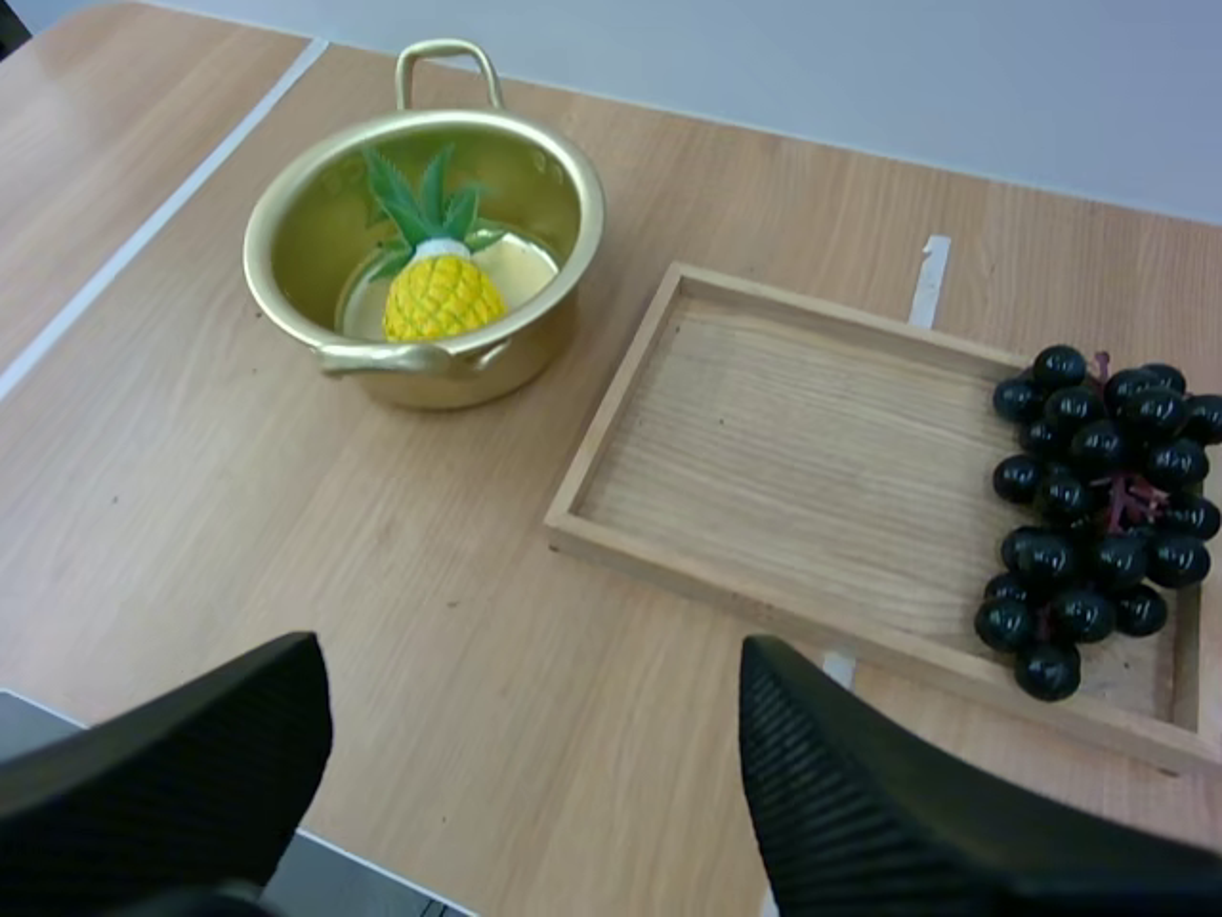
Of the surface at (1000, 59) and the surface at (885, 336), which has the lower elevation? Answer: The surface at (885, 336)
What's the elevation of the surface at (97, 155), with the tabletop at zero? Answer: 0.0 cm
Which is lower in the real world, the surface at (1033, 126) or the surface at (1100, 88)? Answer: The surface at (1033, 126)
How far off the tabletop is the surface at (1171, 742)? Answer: 2.4 cm
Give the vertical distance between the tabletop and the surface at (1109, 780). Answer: 0.0 cm
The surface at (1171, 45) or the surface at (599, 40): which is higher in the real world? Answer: The surface at (1171, 45)
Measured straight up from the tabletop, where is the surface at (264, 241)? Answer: 6.8 cm
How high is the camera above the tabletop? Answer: 30.4 cm
